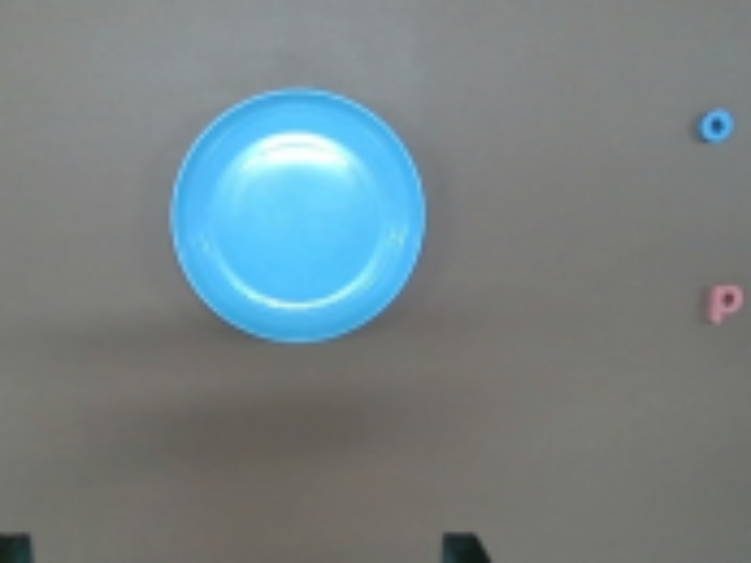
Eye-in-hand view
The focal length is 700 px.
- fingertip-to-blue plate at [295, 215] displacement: 2.0 centimeters to the right; 8.6 centimeters up; 40.4 centimeters forward
